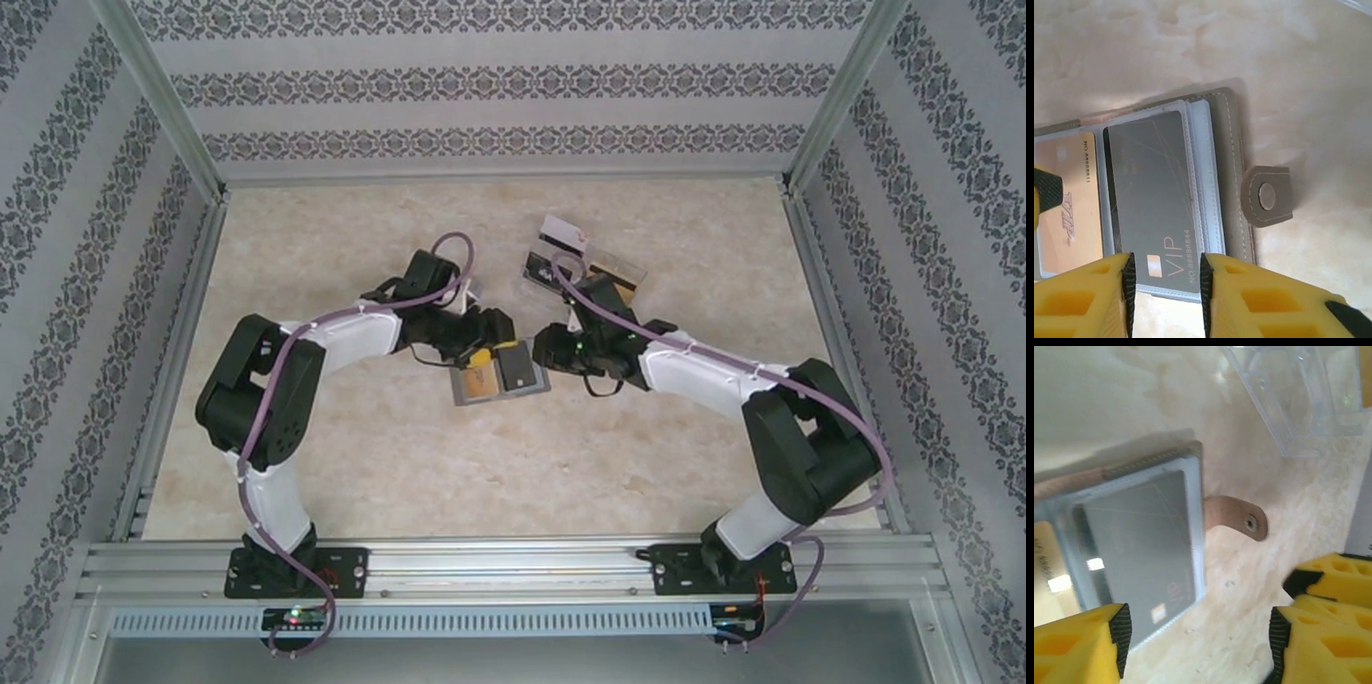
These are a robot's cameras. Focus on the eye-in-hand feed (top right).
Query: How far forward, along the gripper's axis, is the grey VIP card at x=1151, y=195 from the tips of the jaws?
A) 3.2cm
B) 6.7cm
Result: B)
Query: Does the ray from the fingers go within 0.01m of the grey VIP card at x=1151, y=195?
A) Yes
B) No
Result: B)
